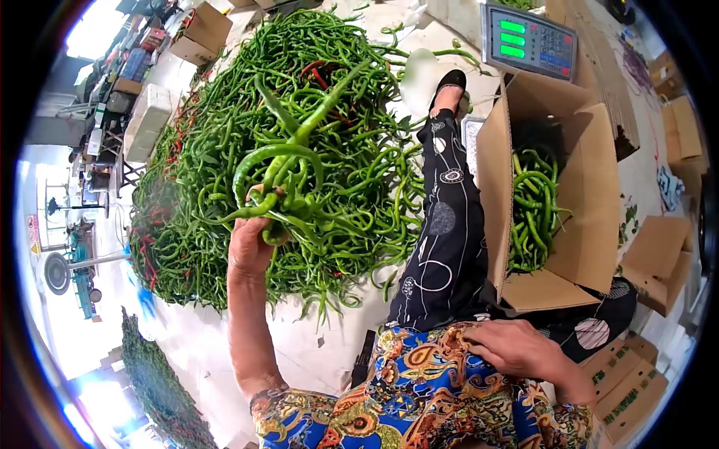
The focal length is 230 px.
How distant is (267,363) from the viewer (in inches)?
11.96

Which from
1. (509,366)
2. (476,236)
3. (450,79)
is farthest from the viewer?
(450,79)

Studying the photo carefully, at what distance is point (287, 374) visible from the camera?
2.845 ft

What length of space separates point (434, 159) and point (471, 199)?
0.114 meters

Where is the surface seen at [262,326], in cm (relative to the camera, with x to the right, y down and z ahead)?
(-16.8, 16.2, 32.0)

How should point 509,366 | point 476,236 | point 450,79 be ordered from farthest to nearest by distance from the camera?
1. point 450,79
2. point 476,236
3. point 509,366

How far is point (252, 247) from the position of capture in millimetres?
281

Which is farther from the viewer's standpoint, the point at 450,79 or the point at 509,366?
the point at 450,79

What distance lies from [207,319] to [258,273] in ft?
3.337

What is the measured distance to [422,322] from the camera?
1.253ft

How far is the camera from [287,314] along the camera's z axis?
827 millimetres

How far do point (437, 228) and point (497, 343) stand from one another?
194 mm

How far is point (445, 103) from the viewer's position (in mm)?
531

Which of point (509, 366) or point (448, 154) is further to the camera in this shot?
point (448, 154)

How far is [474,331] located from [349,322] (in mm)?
564

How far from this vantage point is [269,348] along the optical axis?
32.6cm

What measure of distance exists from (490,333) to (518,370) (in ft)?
0.234

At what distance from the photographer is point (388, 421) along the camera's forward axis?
19.8cm

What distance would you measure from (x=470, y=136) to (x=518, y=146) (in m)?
0.175

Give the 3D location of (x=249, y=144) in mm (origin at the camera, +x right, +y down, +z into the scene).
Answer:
(-358, -254, 607)

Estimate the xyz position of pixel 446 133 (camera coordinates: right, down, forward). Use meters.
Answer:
(0.164, -0.192, 0.424)

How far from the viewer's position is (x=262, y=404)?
0.220m
